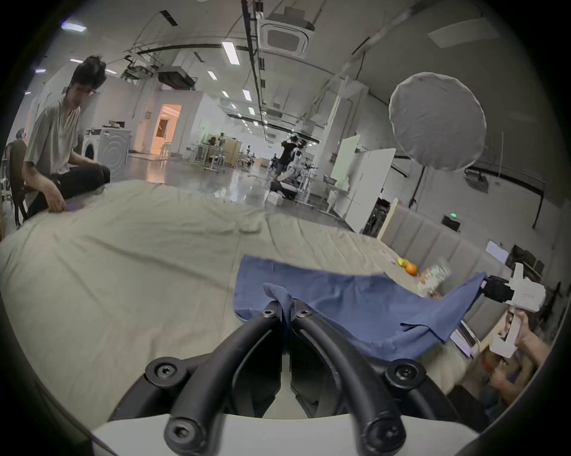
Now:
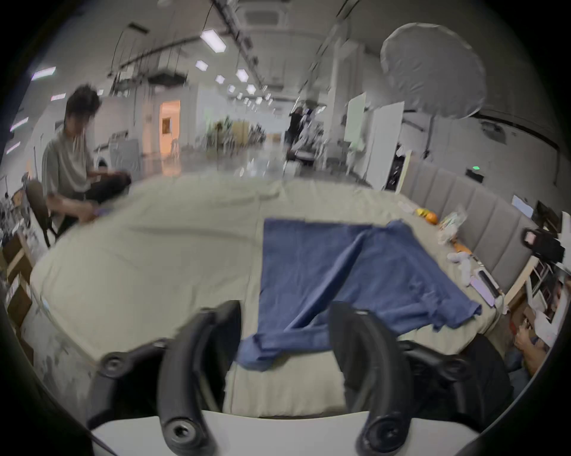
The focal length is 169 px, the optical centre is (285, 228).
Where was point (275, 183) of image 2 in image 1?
[257, 215]
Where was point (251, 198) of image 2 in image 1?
[230, 230]
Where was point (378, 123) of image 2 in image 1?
[366, 165]
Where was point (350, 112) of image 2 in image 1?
[341, 151]
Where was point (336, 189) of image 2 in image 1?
[319, 231]
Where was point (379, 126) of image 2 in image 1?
[366, 169]
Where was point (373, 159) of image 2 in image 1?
[356, 200]
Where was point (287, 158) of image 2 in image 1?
[271, 187]
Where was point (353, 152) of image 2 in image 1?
[336, 191]
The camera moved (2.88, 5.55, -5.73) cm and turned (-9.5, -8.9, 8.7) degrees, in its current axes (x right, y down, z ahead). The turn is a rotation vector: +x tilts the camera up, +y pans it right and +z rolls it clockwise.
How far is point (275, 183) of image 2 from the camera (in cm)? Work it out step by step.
Same point in image 1: (257, 215)
Lens distortion: small
Without the rotation = (257, 215) rotated by (9.5, 8.9, -8.7) degrees = (279, 189)
Shift in y = 189 - 183 = 6 px, too small to triangulate
Depth: about 95.5 cm
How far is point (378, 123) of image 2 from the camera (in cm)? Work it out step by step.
Same point in image 1: (366, 165)
Lens distortion: too large to triangulate
Depth: about 274.9 cm
